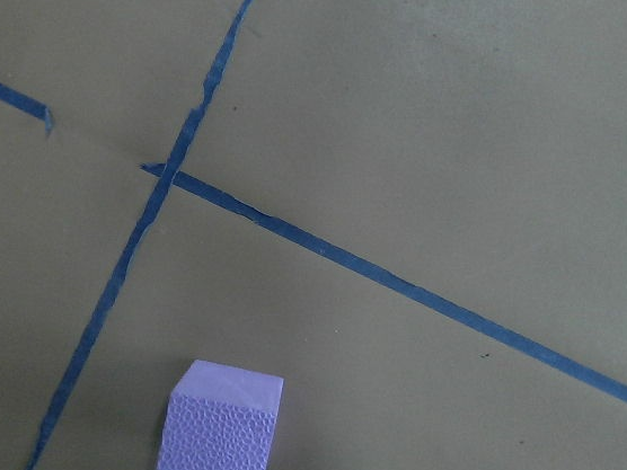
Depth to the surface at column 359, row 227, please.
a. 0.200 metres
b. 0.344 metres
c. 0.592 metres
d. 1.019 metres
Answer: b
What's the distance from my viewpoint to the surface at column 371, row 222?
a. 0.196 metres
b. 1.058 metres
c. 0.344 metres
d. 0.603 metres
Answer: c
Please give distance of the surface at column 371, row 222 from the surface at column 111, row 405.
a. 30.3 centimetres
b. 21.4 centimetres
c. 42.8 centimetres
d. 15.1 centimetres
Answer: b
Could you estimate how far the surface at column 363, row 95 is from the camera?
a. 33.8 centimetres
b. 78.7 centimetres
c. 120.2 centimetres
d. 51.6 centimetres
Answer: a
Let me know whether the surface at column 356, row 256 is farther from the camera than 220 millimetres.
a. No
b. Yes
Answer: b
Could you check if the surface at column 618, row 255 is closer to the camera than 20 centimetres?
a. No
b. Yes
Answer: a
